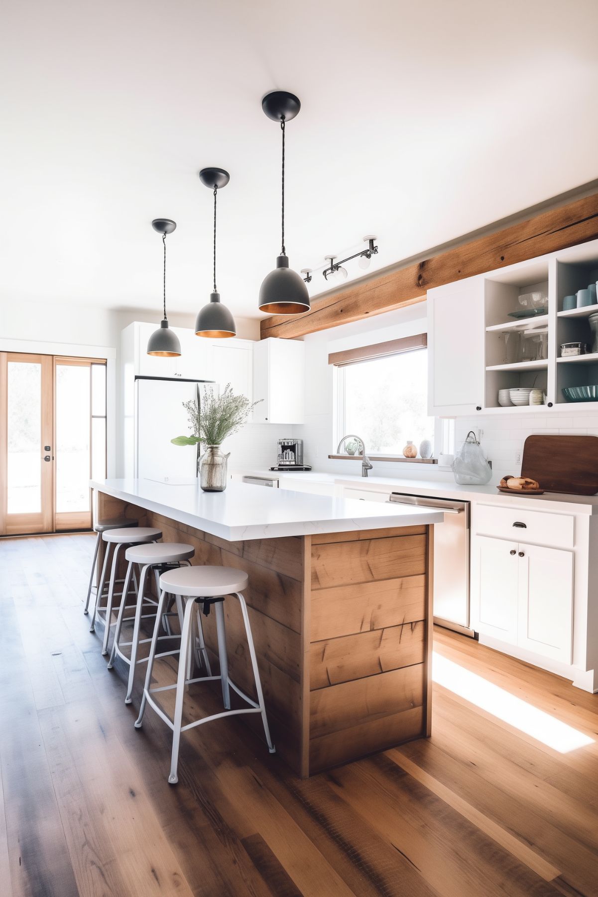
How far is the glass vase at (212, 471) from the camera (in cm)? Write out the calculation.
Endpoints: (215, 445), (210, 492)
Physical size ≈ 27.4 cm
Apparent size = √((215 − 210)² + (492 − 445)²) = 47 px
Focal length ≈ 550 px
Depth = focal length × physical size / apparent size = 550 × 27.4 / 47 = 320.6 cm
